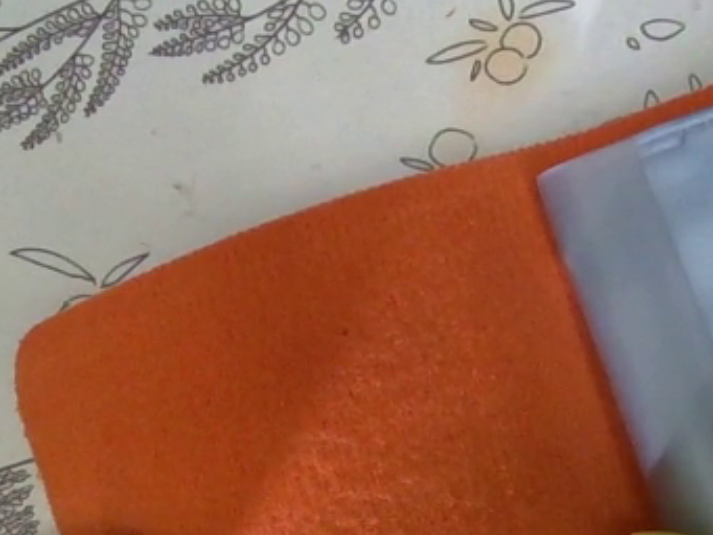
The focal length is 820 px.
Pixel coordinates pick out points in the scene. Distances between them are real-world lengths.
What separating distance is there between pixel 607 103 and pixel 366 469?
0.179 feet

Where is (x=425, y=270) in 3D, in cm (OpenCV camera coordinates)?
(0.8, 0.0, 9.4)

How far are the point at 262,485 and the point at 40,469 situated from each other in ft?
0.096

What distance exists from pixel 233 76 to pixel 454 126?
0.097ft

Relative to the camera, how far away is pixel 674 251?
9.0 centimetres

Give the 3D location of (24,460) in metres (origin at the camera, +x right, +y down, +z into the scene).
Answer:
(-0.043, 0.025, 0.104)

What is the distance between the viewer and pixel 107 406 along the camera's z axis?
0.097 m

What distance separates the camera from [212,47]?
0.108 meters

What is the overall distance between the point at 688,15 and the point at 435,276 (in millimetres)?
48

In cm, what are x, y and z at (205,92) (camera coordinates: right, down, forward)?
(-2.0, -2.3, 10.7)

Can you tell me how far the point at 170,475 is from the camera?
9.4 cm

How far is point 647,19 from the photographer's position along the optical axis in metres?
0.104

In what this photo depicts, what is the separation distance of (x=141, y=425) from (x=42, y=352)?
0.017 metres

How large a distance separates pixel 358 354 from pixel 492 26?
0.046 metres

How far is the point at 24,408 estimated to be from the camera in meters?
0.102

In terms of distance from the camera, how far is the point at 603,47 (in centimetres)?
10.4

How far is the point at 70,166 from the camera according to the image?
108 millimetres

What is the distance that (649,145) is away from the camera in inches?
3.61
